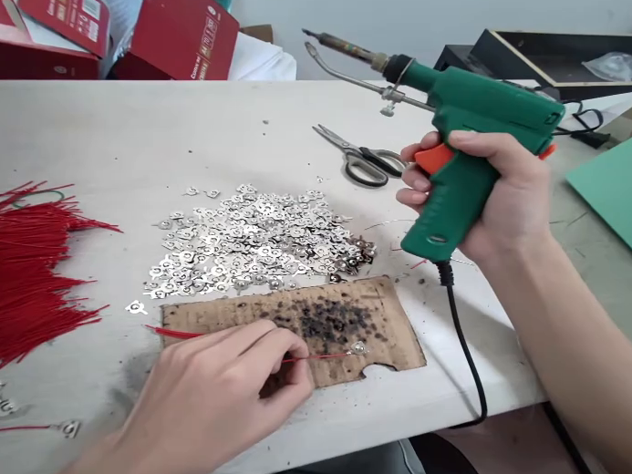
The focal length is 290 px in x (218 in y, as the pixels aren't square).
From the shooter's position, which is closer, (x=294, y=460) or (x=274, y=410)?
(x=274, y=410)

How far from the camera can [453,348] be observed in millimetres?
248

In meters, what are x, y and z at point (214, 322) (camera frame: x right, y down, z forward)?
(-0.083, 0.094, 0.228)

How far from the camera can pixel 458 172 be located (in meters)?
0.215

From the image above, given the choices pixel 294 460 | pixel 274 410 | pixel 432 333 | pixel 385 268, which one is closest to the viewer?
pixel 274 410

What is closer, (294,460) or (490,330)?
(294,460)

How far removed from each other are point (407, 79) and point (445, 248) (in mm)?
157

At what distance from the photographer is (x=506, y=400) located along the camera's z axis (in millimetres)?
228

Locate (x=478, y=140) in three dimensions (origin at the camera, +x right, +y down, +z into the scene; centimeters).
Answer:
(10.1, -7.8, 19.5)

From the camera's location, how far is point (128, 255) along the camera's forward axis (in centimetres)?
26.5

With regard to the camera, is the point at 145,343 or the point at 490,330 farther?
the point at 490,330

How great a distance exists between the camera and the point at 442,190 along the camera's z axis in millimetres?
221

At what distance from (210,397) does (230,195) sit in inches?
9.91

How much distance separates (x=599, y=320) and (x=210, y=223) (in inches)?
13.18

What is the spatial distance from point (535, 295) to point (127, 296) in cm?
32.5

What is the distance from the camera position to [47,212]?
0.889 feet

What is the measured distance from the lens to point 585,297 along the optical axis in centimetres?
20.2

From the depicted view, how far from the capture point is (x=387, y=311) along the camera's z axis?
0.836 feet

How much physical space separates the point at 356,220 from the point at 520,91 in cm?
17.8

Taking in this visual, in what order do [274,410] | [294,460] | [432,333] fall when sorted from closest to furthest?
[274,410] → [294,460] → [432,333]

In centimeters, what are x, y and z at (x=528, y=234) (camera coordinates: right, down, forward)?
(14.4, -0.1, 20.1)

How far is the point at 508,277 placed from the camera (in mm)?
221

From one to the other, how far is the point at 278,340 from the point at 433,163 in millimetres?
196
